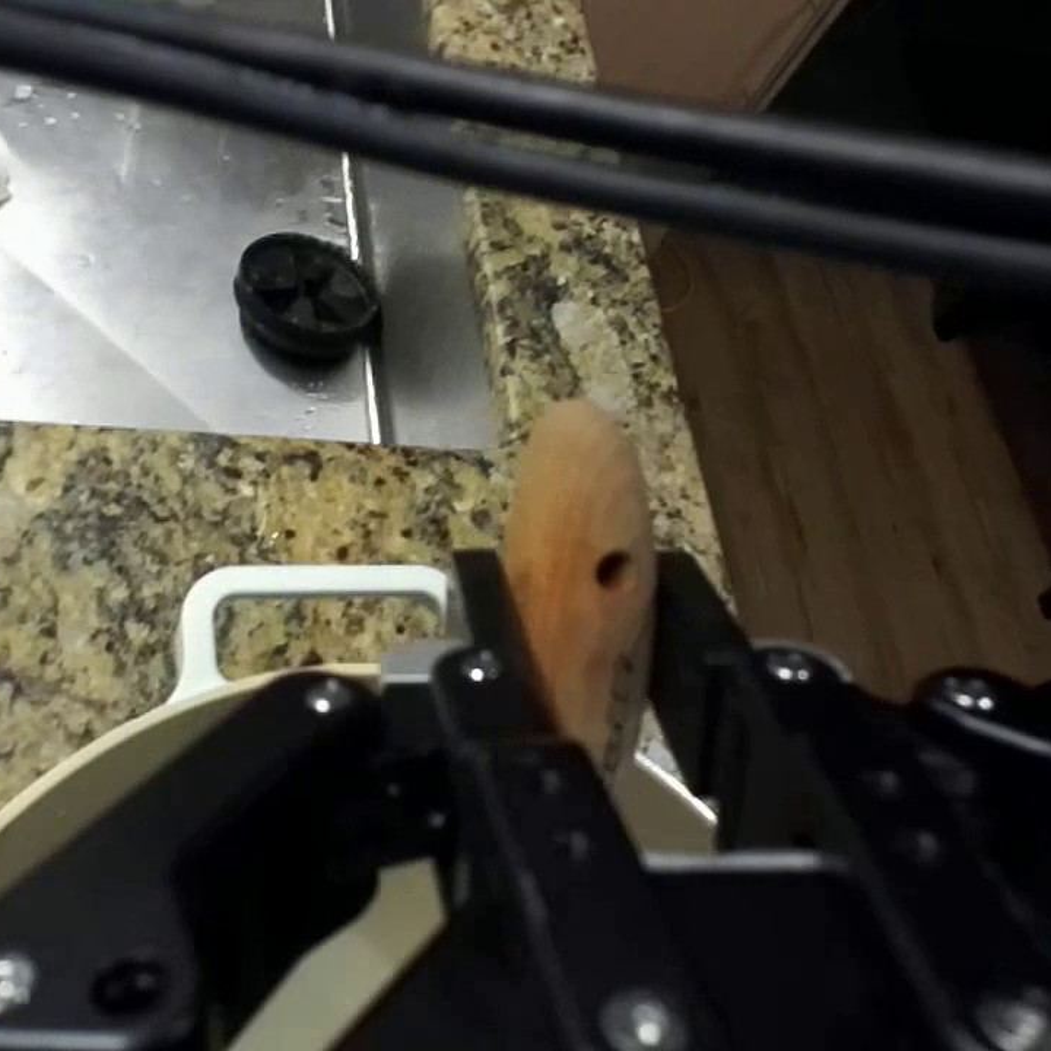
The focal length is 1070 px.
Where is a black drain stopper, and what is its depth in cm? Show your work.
Position in the image: (305, 294)
Edge pixels: (237, 276), (378, 323)
Size in the image = √((378 - 237)² + (323 - 276)²) = 149 px
Physical size ≈ 8.6 cm
Distance = focal length · physical size / size in the image = 1070 · 8.6 / 149 = 61.8 cm
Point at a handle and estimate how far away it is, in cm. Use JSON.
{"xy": [241, 581], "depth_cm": 28.8}
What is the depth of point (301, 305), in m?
0.619
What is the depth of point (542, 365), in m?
0.478
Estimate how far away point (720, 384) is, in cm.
172.5
